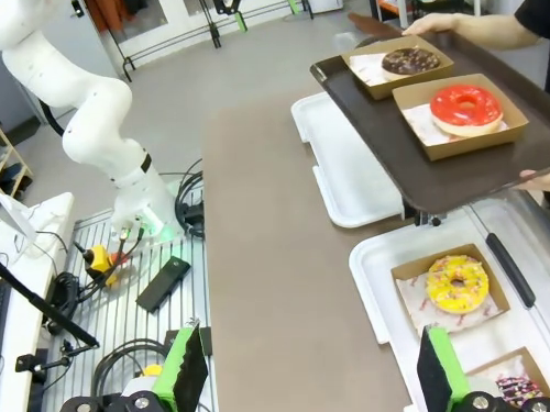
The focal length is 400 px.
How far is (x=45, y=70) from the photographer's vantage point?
725 mm

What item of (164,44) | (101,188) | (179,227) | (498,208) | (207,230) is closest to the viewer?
(498,208)

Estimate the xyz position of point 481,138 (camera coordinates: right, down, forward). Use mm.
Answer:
(238, -80, 416)

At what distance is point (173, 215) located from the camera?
1.04 metres

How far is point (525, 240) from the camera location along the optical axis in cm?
55.6

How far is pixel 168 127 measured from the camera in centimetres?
288.4

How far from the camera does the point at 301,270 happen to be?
666 millimetres

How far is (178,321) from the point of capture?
0.84 meters

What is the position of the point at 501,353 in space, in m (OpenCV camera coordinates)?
(0.309, 0.200, 0.458)

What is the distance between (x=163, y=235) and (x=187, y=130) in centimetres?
190.0

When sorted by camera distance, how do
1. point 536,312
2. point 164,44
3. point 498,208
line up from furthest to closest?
point 164,44 > point 498,208 > point 536,312

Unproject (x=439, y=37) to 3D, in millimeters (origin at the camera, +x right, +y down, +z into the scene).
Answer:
(288, -302, 622)

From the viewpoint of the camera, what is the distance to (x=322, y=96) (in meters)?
0.99

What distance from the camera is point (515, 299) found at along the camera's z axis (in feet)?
1.65

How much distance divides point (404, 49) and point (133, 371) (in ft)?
2.67

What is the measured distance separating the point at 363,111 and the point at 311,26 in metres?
3.43

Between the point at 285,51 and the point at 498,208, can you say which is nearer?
the point at 498,208

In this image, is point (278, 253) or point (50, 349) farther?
point (50, 349)

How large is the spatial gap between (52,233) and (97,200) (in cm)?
146.1

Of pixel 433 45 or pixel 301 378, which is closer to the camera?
pixel 301 378

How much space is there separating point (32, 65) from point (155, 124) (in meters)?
2.35

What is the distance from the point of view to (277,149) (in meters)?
0.92

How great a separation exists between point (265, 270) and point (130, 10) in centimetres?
387.3
